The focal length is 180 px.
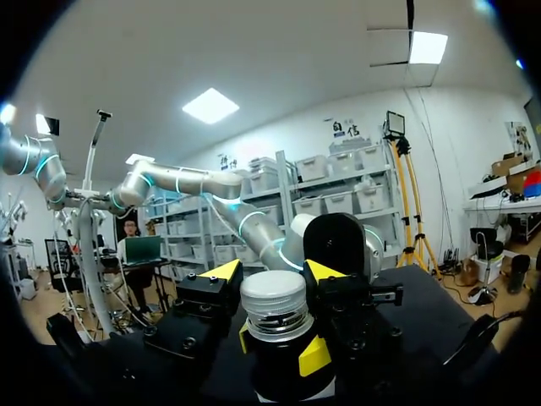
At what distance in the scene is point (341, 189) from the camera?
6.682 feet

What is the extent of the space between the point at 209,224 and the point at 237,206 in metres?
2.150

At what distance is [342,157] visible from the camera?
5.625 ft

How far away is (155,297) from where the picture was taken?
6.652 feet

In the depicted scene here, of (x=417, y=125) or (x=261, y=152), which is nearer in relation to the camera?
(x=417, y=125)

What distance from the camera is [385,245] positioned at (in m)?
1.519

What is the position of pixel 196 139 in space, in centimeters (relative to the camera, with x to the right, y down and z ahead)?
(-143.5, -111.3, 291.8)

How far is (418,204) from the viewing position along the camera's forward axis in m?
1.405

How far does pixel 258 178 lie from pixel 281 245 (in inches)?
66.99

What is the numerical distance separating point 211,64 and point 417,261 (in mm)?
3067

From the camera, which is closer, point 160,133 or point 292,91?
point 292,91

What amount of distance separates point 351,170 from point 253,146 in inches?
65.87

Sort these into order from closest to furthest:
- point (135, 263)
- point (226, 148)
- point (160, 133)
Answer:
point (135, 263)
point (160, 133)
point (226, 148)

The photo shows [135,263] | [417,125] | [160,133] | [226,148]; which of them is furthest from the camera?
[226,148]

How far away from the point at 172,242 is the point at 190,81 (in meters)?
2.796

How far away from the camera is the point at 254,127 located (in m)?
2.820

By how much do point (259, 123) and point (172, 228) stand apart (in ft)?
7.714

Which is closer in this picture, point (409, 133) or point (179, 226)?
point (409, 133)

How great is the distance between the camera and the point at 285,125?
255.5 centimetres

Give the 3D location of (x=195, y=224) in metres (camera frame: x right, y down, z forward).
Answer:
(-1.306, 0.394, 2.727)

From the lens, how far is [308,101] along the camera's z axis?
2255 mm

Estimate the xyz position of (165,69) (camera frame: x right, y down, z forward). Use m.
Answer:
(-1.182, -1.412, 1.254)

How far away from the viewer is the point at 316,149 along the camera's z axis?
91.77 inches
